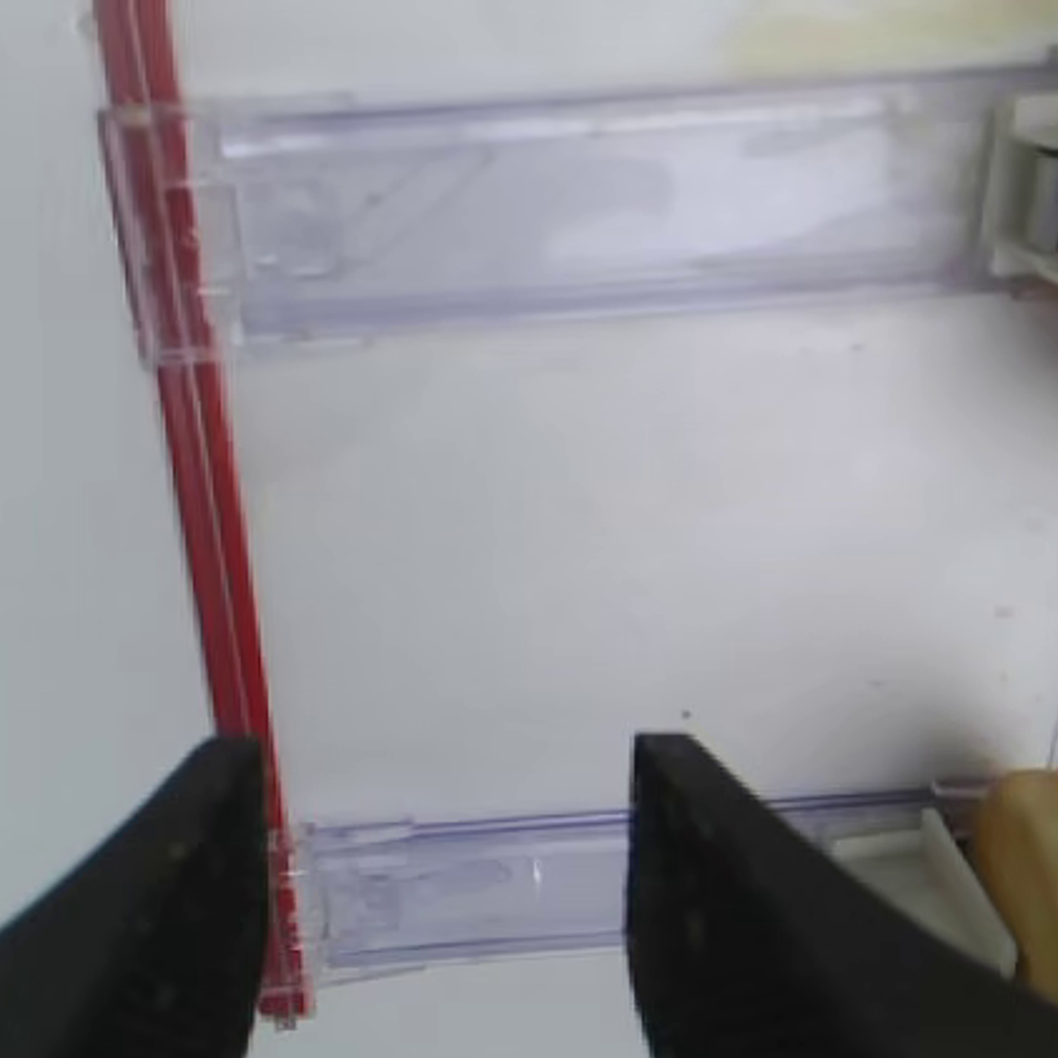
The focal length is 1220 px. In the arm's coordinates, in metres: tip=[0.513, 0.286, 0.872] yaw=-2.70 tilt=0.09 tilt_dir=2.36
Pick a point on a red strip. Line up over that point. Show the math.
Red strip: at (201, 480)
Going straight down, the gripper lands at: (423, 447)
Offset right in the image ≈ -0.039 m
Offset up in the image ≈ -0.005 m
Image right, in the arm's axes = (cos(yaw), sin(yaw)) = (cos(-2.70), sin(-2.70)) = (-0.904, -0.427)
Image up, in the arm's axes = (-sin(yaw), cos(yaw)) = (0.427, -0.904)
Move = offset right × image right + offset up × image up = -0.039 × (-0.904, -0.427) + (-0.005) × (0.427, -0.904) = (0.033, 0.021) m
Goal = tip + move = (0.513, 0.286) + (0.033, 0.021) = (0.546, 0.307) m
Distance to move = √(0.033² + 0.021²) = 0.039 m
Lined up to begin with (within 0.02 m)? 0.039 ≥ 0.02, so no
